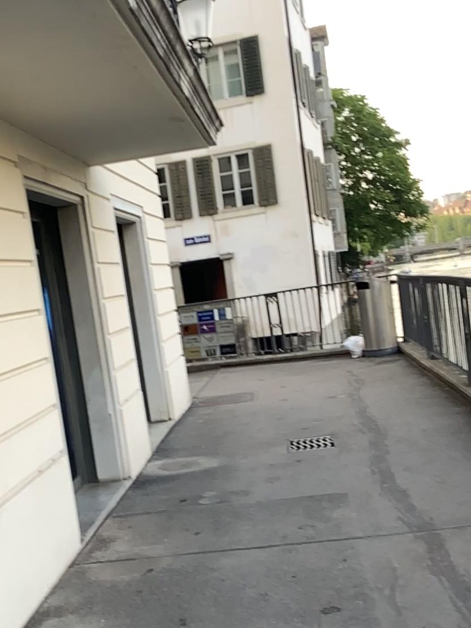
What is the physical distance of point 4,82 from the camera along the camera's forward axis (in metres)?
4.01

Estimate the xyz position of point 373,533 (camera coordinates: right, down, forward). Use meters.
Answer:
(0.72, 1.15, 4.70)

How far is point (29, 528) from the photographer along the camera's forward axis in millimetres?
4365

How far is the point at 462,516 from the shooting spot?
4.77m

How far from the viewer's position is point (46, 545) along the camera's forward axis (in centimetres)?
454

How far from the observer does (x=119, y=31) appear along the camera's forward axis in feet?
11.3

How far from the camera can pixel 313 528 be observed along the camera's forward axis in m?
4.94

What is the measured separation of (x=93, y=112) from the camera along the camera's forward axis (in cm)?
501

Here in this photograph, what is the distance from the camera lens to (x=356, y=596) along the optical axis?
384cm

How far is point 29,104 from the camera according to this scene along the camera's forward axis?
178 inches
